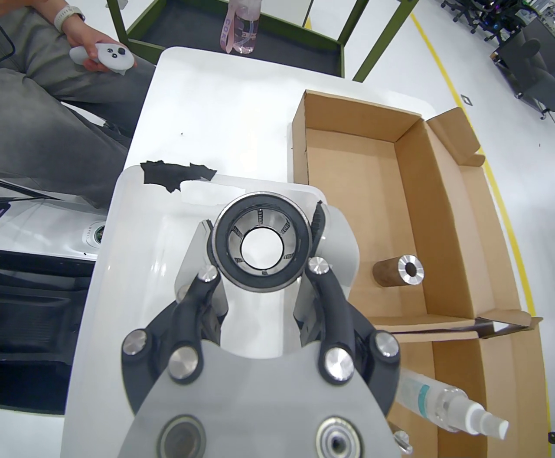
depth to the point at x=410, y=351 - 272 mm
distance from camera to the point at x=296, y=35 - 734 mm
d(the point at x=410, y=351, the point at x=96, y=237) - 628 mm
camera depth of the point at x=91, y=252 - 443 mm
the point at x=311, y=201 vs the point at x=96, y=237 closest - the point at x=311, y=201
